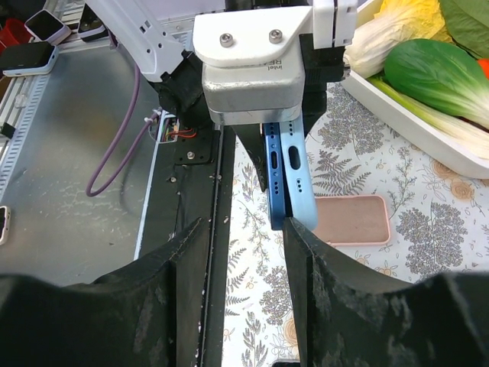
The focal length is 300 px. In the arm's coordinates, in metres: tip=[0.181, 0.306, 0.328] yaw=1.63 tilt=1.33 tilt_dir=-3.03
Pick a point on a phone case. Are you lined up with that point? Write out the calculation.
Phone case: pixel (298, 176)
Going straight down, the gripper lands at: (287, 295)
Offset right in the image ≈ 0.028 m
Offset up in the image ≈ 0.021 m
Image right, in the arm's axes = (cos(yaw), sin(yaw)) = (cos(1.63), sin(1.63)) = (-0.059, 0.998)
Image up, in the arm's axes = (-sin(yaw), cos(yaw)) = (-0.998, -0.059)
Move = offset right × image right + offset up × image up = 0.028 × (-0.059, 0.998) + 0.021 × (-0.998, -0.059) = (-0.023, 0.027) m
Goal = tip + move = (0.181, 0.306) + (-0.023, 0.027) = (0.158, 0.333) m
Length of the move = √((-0.023)² + 0.027²) = 0.035 m
Lined up (within 0.02 m)? 0.035 ≥ 0.02, so no
